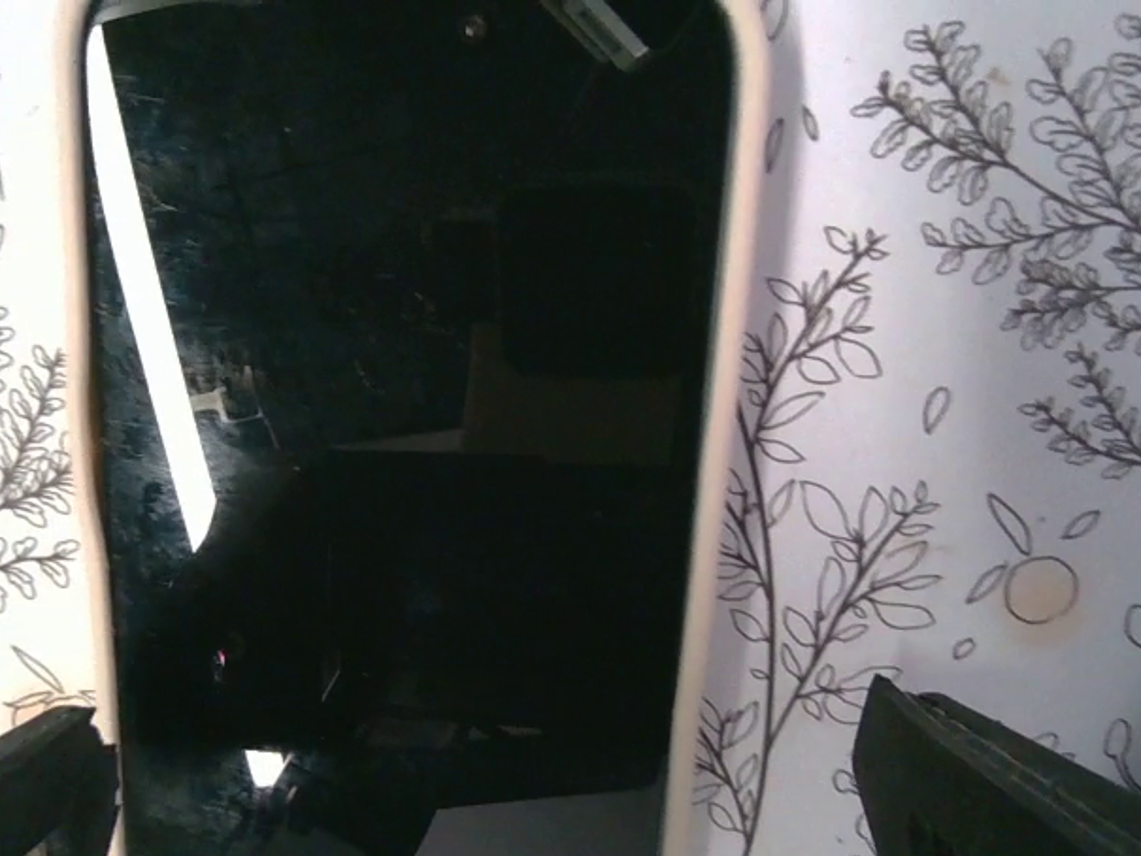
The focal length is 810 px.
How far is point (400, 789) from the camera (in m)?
0.11
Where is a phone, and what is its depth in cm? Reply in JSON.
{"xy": [423, 189], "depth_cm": 9.5}
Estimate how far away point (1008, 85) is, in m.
0.09
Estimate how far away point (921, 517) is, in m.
0.10
